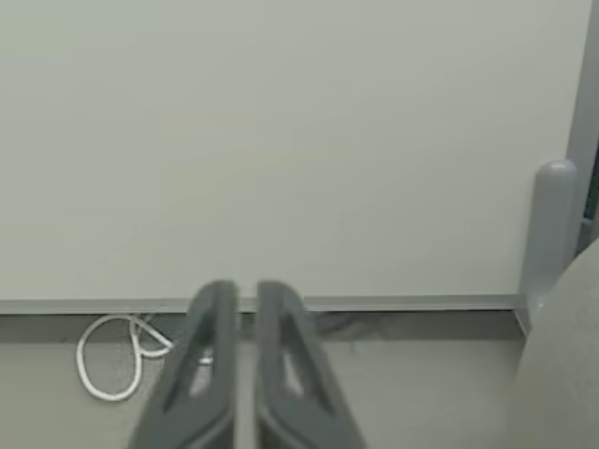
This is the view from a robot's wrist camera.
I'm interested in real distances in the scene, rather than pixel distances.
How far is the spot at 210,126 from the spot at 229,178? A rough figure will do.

Approx. 59 mm

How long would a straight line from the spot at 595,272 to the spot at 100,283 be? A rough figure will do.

Approx. 560 mm

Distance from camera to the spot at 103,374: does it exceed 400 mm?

Yes

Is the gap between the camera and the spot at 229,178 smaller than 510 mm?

No

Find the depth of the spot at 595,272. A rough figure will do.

Approx. 439 mm

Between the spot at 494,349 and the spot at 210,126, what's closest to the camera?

The spot at 210,126

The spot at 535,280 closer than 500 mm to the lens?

No

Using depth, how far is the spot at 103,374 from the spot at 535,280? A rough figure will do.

Approx. 503 mm

